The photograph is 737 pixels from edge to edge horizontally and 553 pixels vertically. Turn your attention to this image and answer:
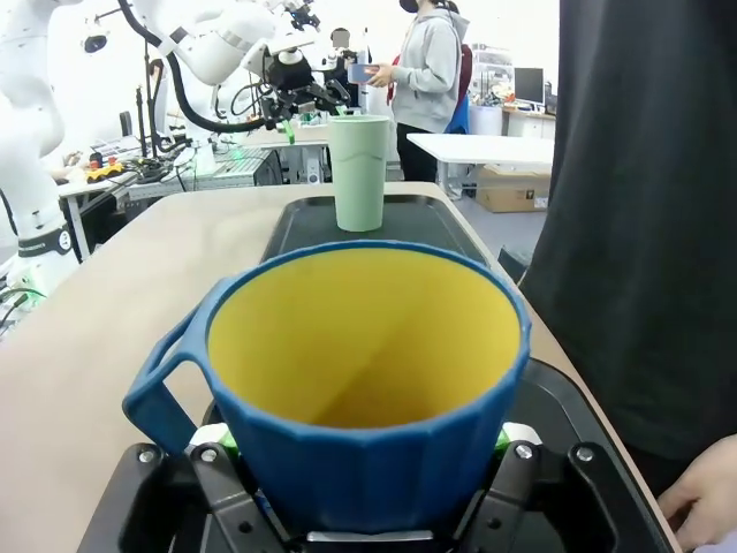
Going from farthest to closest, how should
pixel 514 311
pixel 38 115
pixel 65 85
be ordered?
1. pixel 65 85
2. pixel 38 115
3. pixel 514 311

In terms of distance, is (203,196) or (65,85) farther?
(65,85)

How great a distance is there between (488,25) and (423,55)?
2.74 m

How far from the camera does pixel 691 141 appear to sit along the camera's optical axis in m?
0.20

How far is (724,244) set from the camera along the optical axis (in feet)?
0.65

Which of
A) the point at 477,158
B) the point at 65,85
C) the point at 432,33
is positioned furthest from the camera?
the point at 65,85

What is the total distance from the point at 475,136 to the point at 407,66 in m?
0.71

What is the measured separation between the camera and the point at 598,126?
28.1 cm

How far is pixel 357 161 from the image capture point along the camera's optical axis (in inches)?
21.39

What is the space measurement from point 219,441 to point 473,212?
3.21 m

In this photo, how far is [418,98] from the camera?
2003 mm

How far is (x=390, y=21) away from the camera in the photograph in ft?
10.92

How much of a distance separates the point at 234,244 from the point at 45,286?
0.45 metres

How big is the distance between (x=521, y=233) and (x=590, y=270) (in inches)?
102.70

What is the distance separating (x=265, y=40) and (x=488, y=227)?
8.039 feet

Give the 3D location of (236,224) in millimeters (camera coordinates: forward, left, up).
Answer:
(650, 216, 100)

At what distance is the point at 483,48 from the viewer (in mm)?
3998

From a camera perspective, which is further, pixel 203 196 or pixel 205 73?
pixel 203 196

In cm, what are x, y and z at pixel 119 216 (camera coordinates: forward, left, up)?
(195.8, 135.8, 37.7)

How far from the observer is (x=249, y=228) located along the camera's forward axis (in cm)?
62.9

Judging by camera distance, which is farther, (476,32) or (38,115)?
(476,32)

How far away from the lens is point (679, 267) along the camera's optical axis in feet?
0.76

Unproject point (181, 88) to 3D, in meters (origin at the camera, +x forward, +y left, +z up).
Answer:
(0.691, 0.366, 0.384)
